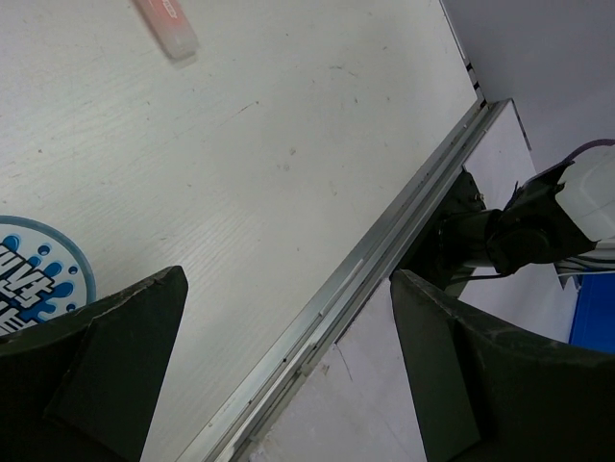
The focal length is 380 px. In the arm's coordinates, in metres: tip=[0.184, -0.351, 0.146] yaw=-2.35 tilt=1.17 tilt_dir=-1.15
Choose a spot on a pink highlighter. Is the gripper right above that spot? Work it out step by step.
Pink highlighter: at (165, 16)
Going straight down, the gripper lands at: (168, 281)
Error right in the image ≈ -0.020 m
Error up in the image ≈ 0.170 m
Image right, in the arm's axes = (cos(yaw), sin(yaw)) = (cos(-2.35), sin(-2.35)) = (-0.703, -0.711)
Image up, in the arm's axes = (-sin(yaw), cos(yaw)) = (0.711, -0.703)
Move = error right × image right + error up × image up = -0.020 × (-0.703, -0.711) + 0.170 × (0.711, -0.703) = (0.135, -0.105) m
Target = tip + move = (0.184, -0.351) + (0.135, -0.105) = (0.319, -0.456) m
Distance to move = √(0.135² + (-0.105)²) = 0.171 m
Lined up (within 0.02 m)? 0.171 ≥ 0.02, so no
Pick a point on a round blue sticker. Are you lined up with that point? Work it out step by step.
Round blue sticker: at (48, 283)
Going straight down, the gripper lands at: (168, 281)
Error right in the image ≈ -0.074 m
Error up in the image ≈ -0.003 m
Image right, in the arm's axes = (cos(yaw), sin(yaw)) = (cos(-2.35), sin(-2.35)) = (-0.703, -0.711)
Image up, in the arm's axes = (-sin(yaw), cos(yaw)) = (0.711, -0.703)
Move = error right × image right + error up × image up = -0.074 × (-0.703, -0.711) + (-0.003) × (0.711, -0.703) = (0.050, 0.055) m
Target = tip + move = (0.184, -0.351) + (0.050, 0.055) = (0.234, -0.296) m
Distance to move = √(0.050² + 0.055²) = 0.074 m
Lined up (within 0.02 m)? 0.074 ≥ 0.02, so no
